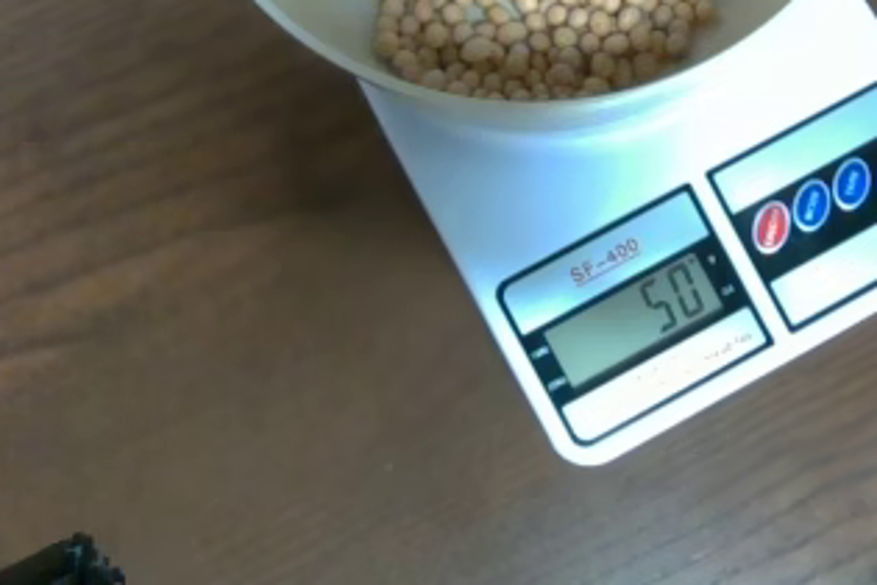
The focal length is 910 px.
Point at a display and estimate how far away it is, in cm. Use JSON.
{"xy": [669, 302], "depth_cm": 27.2}
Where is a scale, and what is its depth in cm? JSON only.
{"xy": [675, 243], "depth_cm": 27.3}
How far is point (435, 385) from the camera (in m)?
0.285
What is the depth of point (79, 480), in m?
0.281
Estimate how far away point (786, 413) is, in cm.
28.3
